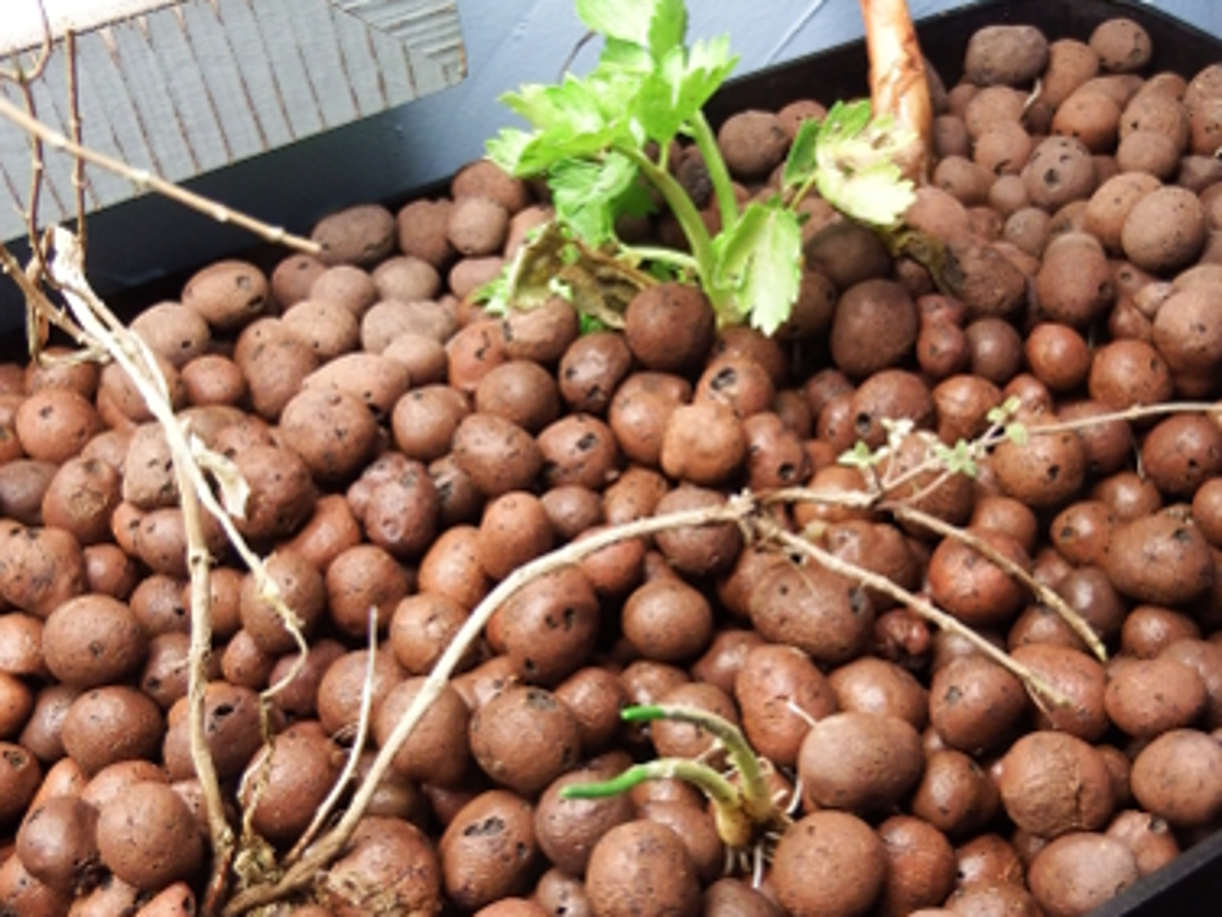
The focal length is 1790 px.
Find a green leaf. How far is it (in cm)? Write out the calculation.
Pixel: (758, 265)
Endpoints: (752, 323), (765, 206)
Apparent span = √((765 - 752)² + (323 - 206)²) = 118 px
Actual span ≈ 1.9 cm
Depth = focal length × actual span / apparent span = 1790 × 1.9 / 118 = 28.8 cm
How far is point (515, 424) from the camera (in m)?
0.295
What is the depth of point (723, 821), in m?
0.239
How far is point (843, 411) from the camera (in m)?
0.295
